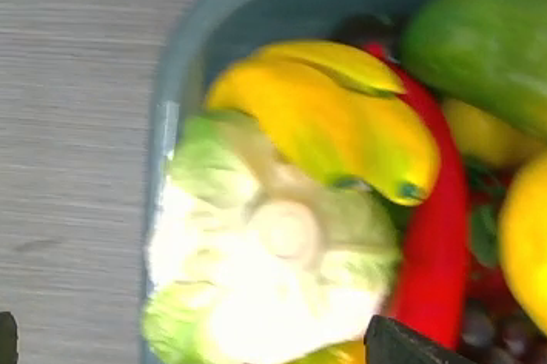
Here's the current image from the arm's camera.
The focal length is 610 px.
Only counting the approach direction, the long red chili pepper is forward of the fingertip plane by 74 millimetres.
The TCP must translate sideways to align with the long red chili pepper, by 104 millimetres right.
